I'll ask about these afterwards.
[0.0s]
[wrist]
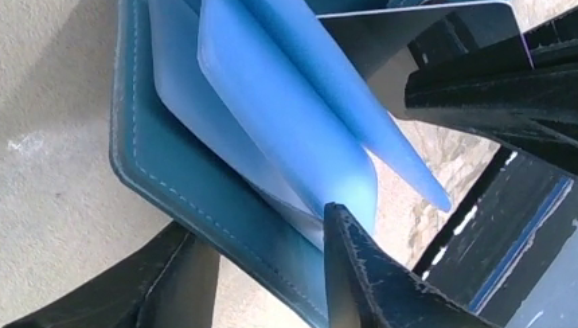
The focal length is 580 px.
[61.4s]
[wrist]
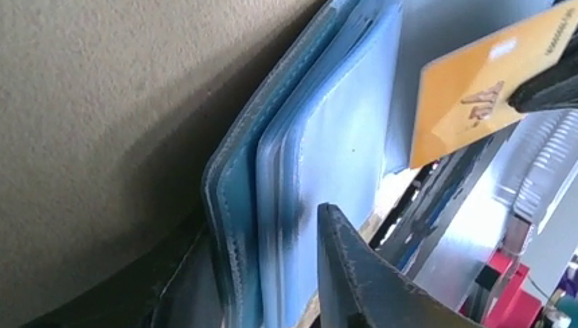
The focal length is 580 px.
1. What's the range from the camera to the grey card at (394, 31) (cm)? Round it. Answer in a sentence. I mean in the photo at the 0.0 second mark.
The range from the camera to the grey card at (394, 31) is 15 cm.
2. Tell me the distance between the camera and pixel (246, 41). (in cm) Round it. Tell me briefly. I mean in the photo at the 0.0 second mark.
The scene depth at pixel (246, 41) is 12 cm.
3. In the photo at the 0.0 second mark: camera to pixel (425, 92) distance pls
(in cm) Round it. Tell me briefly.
The camera's distance to pixel (425, 92) comes out to 18 cm.
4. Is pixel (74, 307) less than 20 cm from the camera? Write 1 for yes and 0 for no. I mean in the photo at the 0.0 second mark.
1
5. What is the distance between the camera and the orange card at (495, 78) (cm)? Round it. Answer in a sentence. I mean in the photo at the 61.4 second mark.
The z-distance from the camera to the orange card at (495, 78) is 19 cm.
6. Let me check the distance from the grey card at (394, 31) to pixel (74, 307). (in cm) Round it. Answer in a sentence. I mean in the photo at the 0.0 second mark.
A straight line from the grey card at (394, 31) to pixel (74, 307) would be 10 cm long.
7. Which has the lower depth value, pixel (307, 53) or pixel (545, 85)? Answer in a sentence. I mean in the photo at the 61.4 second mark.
When pixel (307, 53) and pixel (545, 85) are compared by distance to the camera, the closer is pixel (307, 53).
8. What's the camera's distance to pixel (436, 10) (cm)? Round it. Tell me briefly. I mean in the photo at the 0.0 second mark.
The depth of pixel (436, 10) is 14 cm.
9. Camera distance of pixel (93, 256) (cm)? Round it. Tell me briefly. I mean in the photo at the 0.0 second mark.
The z-distance from the camera to pixel (93, 256) is 19 cm.
